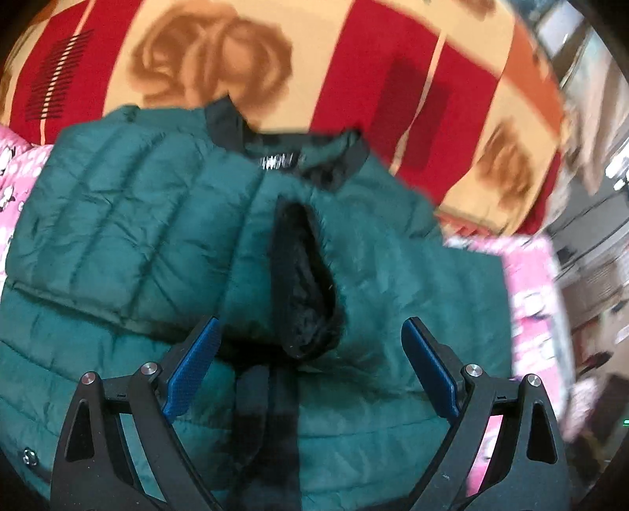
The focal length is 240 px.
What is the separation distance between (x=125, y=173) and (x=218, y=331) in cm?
14.2

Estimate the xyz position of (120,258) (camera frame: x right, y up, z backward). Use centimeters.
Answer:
(-11.6, 0.0, -11.2)

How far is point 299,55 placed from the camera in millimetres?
197

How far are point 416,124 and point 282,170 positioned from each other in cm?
19.2

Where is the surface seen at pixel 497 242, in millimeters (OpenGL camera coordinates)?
(335, 27, -342)

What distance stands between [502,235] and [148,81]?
0.60 metres

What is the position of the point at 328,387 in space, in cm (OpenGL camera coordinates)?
(1.1, -8.9, -15.0)

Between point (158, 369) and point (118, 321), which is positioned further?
point (118, 321)

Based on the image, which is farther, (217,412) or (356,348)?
(356,348)

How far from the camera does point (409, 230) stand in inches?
10.31

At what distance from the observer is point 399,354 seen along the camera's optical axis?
0.16 m

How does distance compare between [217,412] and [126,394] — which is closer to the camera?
[126,394]

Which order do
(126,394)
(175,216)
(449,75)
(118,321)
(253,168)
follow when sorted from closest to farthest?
1. (126,394)
2. (118,321)
3. (175,216)
4. (253,168)
5. (449,75)

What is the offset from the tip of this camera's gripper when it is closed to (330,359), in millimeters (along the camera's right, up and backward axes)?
(12, -30, -15)

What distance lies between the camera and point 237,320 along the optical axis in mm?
135

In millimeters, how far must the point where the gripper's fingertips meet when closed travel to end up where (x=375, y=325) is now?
60

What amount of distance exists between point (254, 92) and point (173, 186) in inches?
5.75

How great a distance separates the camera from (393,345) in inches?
6.50

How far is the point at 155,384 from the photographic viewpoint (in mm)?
61

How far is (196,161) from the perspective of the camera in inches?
6.65

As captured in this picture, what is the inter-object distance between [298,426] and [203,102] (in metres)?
0.31

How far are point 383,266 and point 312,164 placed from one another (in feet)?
0.41

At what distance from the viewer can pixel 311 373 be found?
0.15 metres

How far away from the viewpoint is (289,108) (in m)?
0.23

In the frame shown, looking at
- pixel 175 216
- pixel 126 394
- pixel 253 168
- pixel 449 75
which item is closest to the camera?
pixel 126 394

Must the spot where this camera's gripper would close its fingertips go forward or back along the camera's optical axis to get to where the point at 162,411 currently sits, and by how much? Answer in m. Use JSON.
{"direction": "back", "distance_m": 0.079}

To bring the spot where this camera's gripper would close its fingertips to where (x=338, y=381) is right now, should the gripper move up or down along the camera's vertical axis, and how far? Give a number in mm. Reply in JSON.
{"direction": "down", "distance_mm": 53}
